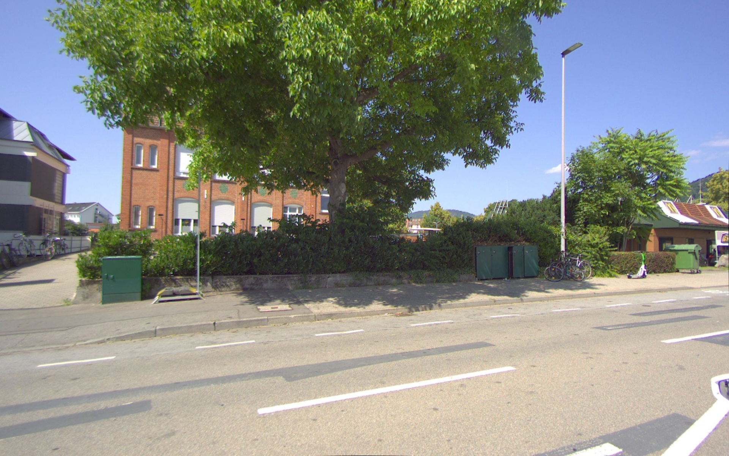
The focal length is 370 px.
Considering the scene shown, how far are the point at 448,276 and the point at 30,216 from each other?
29867mm

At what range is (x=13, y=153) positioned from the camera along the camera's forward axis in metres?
25.6

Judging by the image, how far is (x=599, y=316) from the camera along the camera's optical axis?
7618 mm

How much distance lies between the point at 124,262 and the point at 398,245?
26.3 feet

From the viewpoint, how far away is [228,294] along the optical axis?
978 centimetres

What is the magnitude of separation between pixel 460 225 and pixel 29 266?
59.4 ft

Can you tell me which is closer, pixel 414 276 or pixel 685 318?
pixel 685 318

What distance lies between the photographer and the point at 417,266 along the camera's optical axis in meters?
12.9

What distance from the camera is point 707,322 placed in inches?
277

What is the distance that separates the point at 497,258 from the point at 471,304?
5.27m

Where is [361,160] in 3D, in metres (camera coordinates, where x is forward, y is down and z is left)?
(14.99, -2.69, 0.23)

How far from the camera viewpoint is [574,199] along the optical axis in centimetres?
1932

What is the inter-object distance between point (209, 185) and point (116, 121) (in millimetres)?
21215

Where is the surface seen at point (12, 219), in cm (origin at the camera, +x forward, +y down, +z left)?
(2558, -76, 2427)

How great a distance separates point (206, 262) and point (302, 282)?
2.65 m

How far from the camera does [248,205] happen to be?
98.6ft

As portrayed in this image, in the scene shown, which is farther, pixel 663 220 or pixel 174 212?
pixel 663 220

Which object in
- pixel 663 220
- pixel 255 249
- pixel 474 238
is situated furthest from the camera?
pixel 663 220

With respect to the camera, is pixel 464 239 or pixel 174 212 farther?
pixel 174 212

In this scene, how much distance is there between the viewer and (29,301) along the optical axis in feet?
30.2

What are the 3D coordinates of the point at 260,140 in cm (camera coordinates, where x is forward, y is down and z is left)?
(1150, -269, 328)

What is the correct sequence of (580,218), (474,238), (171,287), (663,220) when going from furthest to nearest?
1. (663,220)
2. (580,218)
3. (474,238)
4. (171,287)

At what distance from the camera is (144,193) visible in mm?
27044
